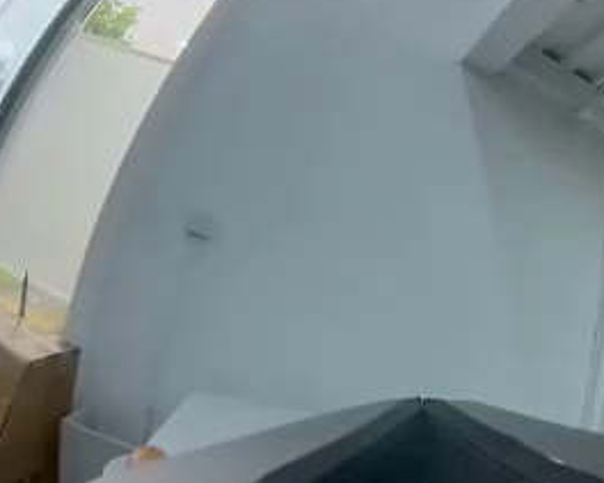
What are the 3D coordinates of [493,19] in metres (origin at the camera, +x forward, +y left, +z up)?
(1.144, -0.744, 0.968)

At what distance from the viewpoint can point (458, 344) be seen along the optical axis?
1.277m

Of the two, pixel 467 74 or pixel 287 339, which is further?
pixel 467 74

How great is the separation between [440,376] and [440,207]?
70.5 cm

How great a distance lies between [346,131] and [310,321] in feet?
2.483

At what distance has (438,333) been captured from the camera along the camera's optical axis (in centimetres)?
128.1

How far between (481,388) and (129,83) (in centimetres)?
218.1

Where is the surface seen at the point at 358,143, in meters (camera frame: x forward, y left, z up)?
(1.370, -0.213, 0.401)

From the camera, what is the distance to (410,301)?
129.6 centimetres

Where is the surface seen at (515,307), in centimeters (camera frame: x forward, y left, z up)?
(130.6, -91.6, -31.4)

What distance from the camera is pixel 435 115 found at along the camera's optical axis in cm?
140.1

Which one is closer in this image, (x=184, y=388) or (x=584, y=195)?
(x=184, y=388)

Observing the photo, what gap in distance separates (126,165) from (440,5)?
5.415ft

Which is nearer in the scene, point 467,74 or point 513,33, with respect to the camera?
point 513,33

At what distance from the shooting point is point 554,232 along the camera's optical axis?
1359mm

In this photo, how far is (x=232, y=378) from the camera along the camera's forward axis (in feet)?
4.111

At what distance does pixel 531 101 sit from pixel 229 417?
1913mm

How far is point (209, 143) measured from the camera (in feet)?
4.445

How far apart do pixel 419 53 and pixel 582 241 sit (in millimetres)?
1283

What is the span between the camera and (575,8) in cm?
103.9

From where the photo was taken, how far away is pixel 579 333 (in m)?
1.302
